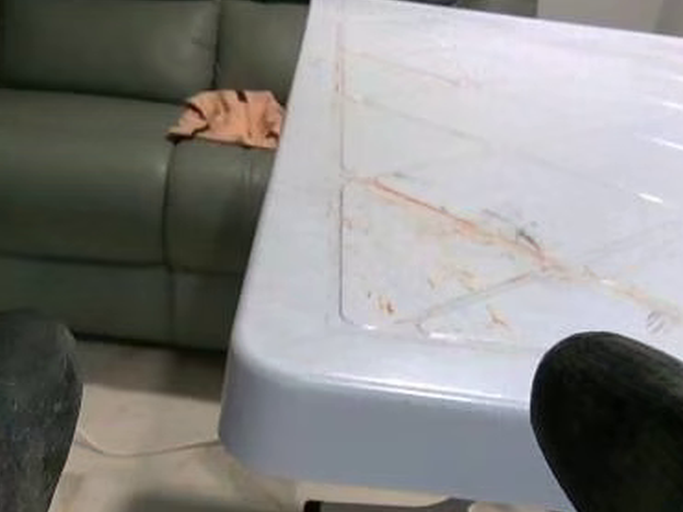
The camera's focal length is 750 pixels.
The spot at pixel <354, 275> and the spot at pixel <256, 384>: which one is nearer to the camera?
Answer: The spot at pixel <256, 384>.
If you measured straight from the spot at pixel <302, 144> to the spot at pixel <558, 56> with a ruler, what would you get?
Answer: 0.412 meters.
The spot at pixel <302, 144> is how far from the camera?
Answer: 0.432 meters.
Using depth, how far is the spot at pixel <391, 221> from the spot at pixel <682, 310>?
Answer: 0.123 meters.
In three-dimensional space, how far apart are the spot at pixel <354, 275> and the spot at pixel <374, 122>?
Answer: 0.212 meters.
